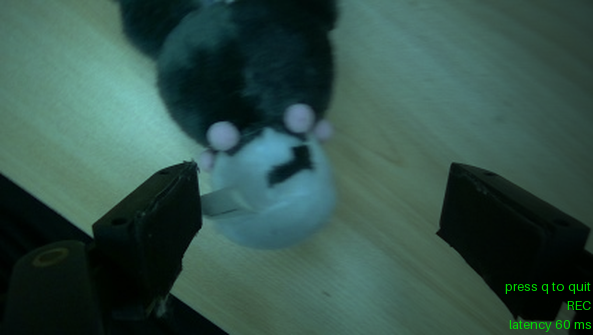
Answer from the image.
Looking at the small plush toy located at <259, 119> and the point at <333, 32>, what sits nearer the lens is the small plush toy located at <259, 119>.
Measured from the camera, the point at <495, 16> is 14.5 cm away.
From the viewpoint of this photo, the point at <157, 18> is 11.5 cm away.
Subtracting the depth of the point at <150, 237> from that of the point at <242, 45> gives 3.7 cm.
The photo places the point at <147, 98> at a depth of 15.4 cm.
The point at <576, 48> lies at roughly 14.6 cm from the camera.
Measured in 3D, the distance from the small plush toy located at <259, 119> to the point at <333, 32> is 7.0 cm.
